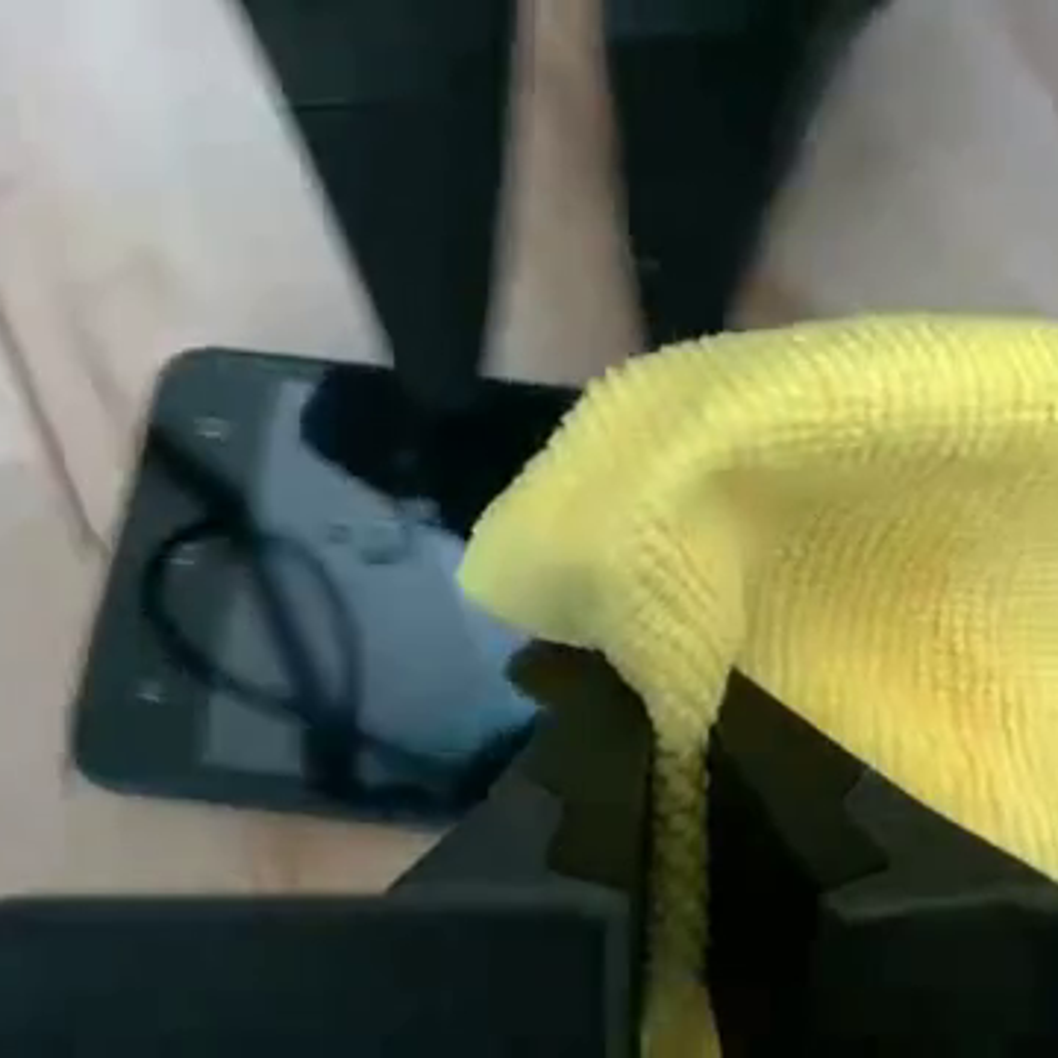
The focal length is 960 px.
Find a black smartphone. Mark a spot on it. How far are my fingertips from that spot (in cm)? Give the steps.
Where the fingertips would meet: at (668, 693), depth ≈ 10.9 cm
Black smartphone: at (298, 689), depth ≈ 14.8 cm
Forward = object depth − fingertip depth = 14.8 − 10.9 = 3.9 cm
Right of the fingertips ≈ -5.4 cm
Down from the fingertips ≈ 0.6 cm
Straight-line distance = √(forward² + right² + down²) = √(3.9² + (-5.4)² + 0.6²) = 6.7 cm
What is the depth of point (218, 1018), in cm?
3.5
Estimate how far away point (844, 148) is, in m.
0.181
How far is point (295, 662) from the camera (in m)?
0.149
